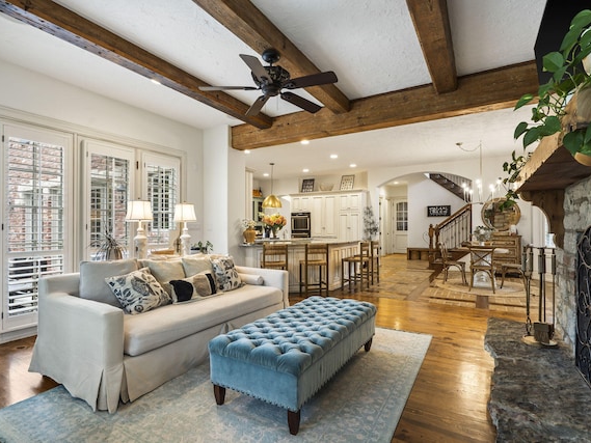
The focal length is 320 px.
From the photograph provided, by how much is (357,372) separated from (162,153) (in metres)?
4.19

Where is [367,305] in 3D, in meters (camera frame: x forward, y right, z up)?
(3.02, 0.68, -0.80)

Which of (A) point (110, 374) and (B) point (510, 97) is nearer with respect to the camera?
(A) point (110, 374)

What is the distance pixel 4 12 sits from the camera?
8.09 feet

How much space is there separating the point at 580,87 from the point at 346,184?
29.5 ft

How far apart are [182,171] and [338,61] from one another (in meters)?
3.12

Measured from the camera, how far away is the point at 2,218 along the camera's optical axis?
343cm

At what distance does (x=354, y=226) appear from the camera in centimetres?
943

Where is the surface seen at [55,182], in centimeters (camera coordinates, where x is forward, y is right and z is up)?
(384, -280, 46)

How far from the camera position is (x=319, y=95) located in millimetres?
3808

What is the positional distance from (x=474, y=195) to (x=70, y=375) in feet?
25.5

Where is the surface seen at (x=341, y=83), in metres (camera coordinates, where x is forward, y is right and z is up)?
(3.82, 0.55, 1.65)

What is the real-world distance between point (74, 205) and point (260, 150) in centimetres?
376

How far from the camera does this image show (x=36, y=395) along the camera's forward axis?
2.37 meters

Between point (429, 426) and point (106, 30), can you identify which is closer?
point (429, 426)

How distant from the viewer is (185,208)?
4119 mm

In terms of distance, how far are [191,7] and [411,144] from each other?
190 inches

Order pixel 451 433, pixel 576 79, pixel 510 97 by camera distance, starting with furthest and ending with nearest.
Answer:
1. pixel 510 97
2. pixel 451 433
3. pixel 576 79

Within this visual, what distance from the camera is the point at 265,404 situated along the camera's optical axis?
2.20 metres

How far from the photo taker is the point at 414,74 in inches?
140

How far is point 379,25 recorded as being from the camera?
8.83 feet

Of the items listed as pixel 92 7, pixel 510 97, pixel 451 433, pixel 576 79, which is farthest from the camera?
pixel 510 97

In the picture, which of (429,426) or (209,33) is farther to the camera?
(209,33)
